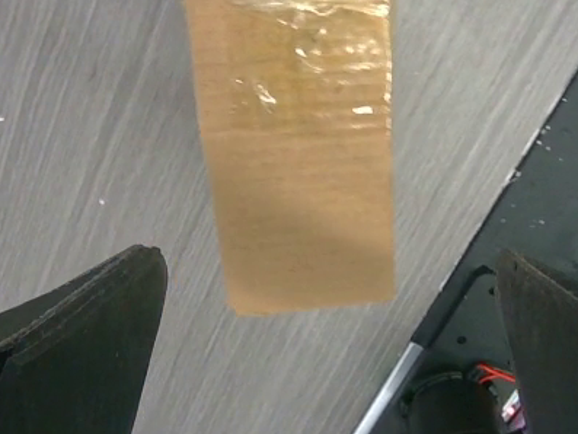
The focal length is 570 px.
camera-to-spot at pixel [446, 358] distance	0.375 m.
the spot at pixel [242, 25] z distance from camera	0.138 m.
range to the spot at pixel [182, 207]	0.356 m.
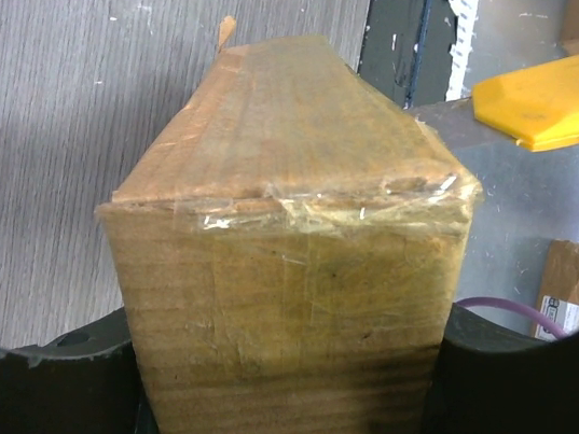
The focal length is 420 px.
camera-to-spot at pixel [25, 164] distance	0.214 m.
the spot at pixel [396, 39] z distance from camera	0.337 m.
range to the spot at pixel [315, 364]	0.068 m.
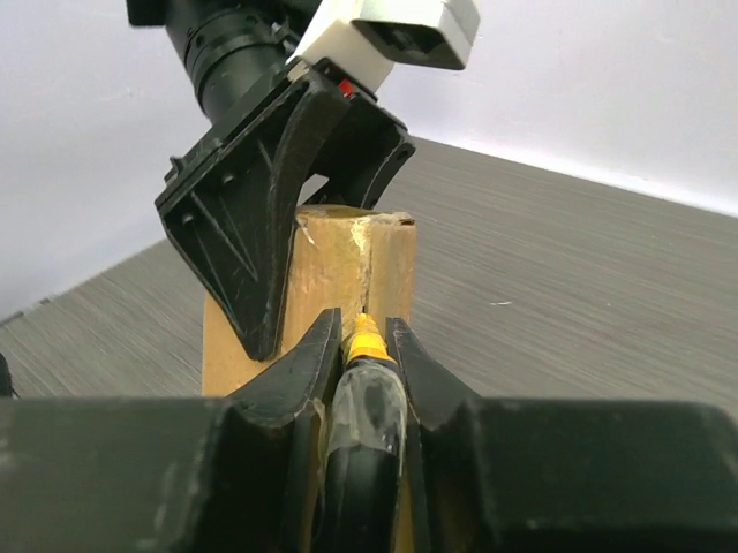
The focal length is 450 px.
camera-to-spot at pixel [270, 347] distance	0.196 m.
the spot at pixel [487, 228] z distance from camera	0.585 m.
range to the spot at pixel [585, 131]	0.683 m.
